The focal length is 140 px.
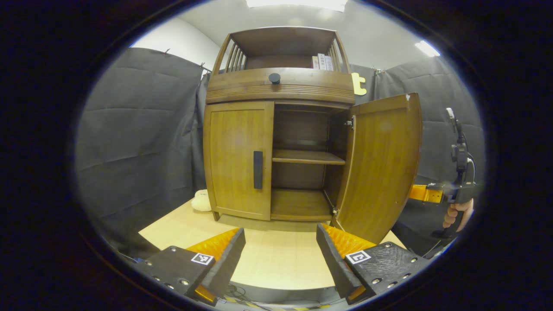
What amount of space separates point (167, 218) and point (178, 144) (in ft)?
2.77

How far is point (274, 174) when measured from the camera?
919mm

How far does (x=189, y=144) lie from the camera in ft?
3.88

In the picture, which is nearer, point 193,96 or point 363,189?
point 363,189

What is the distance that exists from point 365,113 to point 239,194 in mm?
576

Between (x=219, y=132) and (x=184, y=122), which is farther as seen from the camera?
(x=184, y=122)

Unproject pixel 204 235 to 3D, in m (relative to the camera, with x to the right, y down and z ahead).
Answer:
(-0.324, 0.401, 0.467)

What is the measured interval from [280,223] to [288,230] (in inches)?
2.58

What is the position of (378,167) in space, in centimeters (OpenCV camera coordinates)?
(27.1, 3.3, 29.4)

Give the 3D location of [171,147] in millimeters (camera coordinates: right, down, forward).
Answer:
(-967, -104, 1001)

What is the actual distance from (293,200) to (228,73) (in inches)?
31.14

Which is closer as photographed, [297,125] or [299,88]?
[299,88]

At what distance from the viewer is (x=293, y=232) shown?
552 millimetres

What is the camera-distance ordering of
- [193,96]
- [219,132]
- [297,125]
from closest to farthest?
[219,132] → [297,125] → [193,96]

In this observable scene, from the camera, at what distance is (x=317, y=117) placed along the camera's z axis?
0.81 meters

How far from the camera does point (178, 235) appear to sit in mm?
405

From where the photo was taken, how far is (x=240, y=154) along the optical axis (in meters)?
0.51

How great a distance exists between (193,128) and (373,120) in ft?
4.77

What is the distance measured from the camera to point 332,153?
700 millimetres

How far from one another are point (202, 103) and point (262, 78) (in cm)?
110.5

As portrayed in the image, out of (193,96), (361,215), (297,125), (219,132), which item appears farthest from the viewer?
(193,96)

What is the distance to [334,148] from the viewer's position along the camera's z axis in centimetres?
66.2

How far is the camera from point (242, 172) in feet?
1.71
